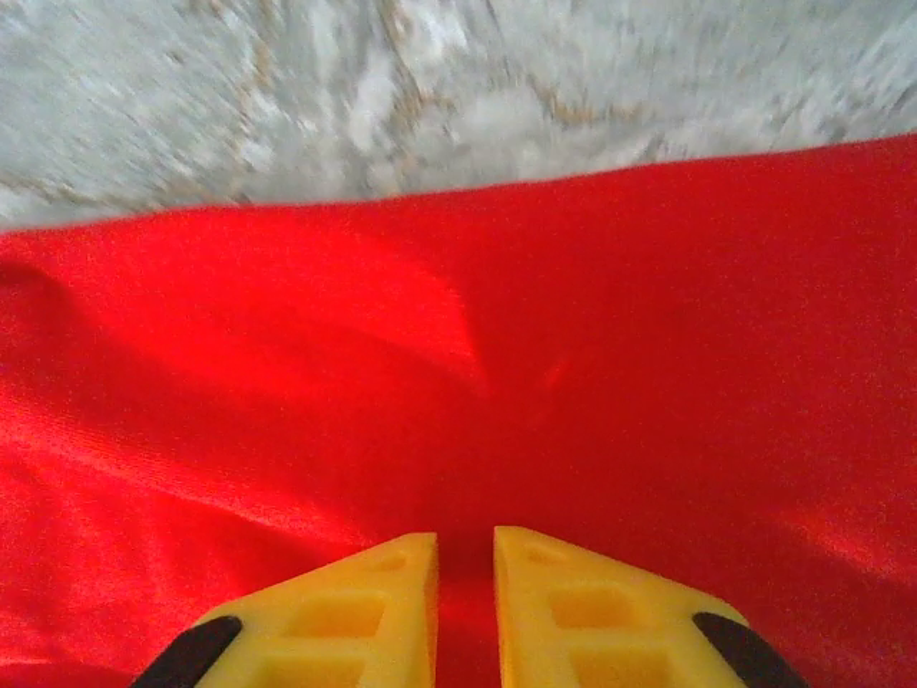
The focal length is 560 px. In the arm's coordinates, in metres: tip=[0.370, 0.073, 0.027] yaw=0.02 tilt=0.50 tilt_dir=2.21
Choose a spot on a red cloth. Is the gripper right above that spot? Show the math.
Red cloth: pixel (651, 366)
Where the gripper would land: (472, 548)
Offset right in the image ≈ 0.030 m
Offset up in the image ≈ 0.031 m
Image right, in the arm's axes = (cos(yaw), sin(yaw)) = (cos(0.02), sin(0.02)) = (1.000, 0.020)
Image up, in the arm's axes = (-sin(yaw), cos(yaw)) = (-0.020, 1.000)
Move = offset right × image right + offset up × image up = 0.030 × (1.000, 0.020) + 0.031 × (-0.020, 1.000) = (0.029, 0.032) m
Target = tip + move = (0.370, 0.073) + (0.029, 0.032) = (0.399, 0.105) m
Distance to move = √(0.029² + 0.032²) = 0.043 m
Lined up (within 0.02 m)? 0.043 ≥ 0.02, so no
